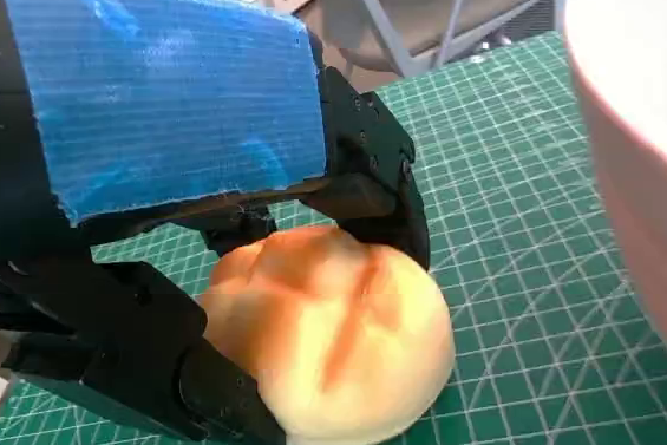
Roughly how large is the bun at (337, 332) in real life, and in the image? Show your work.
Physical size ≈ 6.4 cm
Endpoints: (267, 238), (408, 426)
Apparent size = √((408 - 267)² + (426 - 238)²) = 235 px
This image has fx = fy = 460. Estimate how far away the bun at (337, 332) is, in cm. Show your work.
Distance from the camera = focal length × physical size / apparent size = 460 × 6.4 / 235 = 12.5 cm
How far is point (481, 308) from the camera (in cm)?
15.9
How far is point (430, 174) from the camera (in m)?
0.223
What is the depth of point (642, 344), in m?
0.132
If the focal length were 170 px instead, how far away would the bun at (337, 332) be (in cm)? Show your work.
Distance from the camera = focal length × physical size / apparent size = 170 × 6.4 / 235 = 4.6 cm
